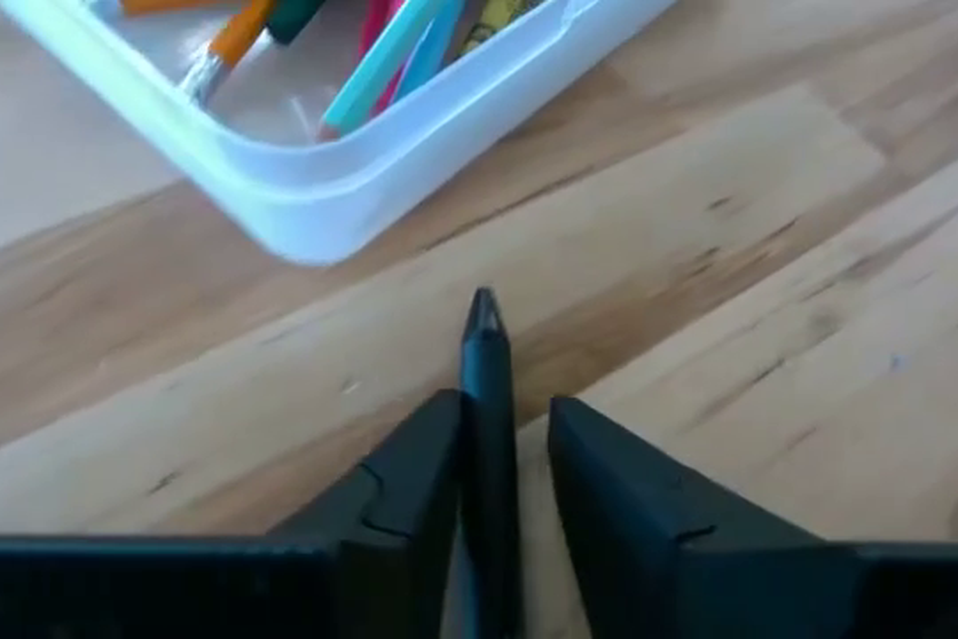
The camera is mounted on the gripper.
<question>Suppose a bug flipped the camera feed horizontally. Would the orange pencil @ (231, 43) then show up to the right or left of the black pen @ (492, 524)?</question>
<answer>right</answer>
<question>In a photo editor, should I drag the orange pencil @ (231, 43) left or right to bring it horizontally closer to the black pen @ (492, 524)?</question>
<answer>right</answer>
